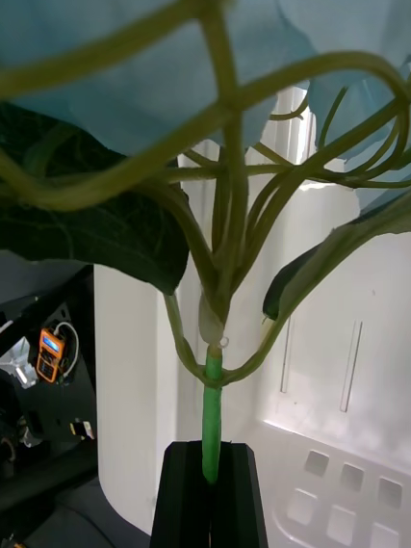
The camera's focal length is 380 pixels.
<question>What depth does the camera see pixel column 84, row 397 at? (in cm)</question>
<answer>135.3 cm</answer>
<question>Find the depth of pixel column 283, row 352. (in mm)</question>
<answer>296 mm</answer>
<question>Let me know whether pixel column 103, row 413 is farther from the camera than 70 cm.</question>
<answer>no</answer>
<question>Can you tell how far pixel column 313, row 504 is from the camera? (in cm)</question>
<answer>24.8 cm</answer>
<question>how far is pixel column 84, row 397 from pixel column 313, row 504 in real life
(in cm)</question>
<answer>124.6 cm</answer>
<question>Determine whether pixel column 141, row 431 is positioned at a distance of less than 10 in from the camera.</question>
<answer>no</answer>
